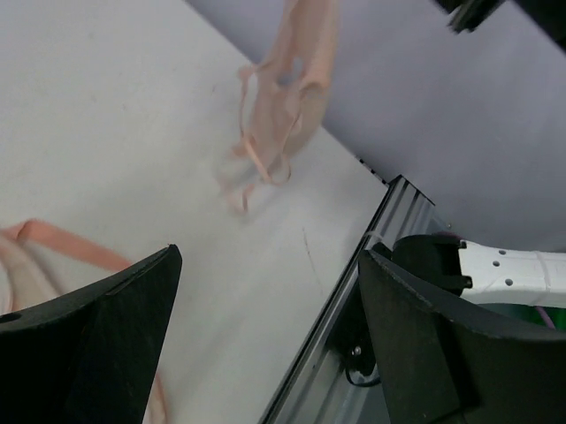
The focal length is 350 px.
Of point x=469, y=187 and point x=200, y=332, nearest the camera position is point x=200, y=332.
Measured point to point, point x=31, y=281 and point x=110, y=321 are 0.288 m apart.
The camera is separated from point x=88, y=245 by 0.356 m.
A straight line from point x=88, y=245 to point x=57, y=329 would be 0.325 m long.
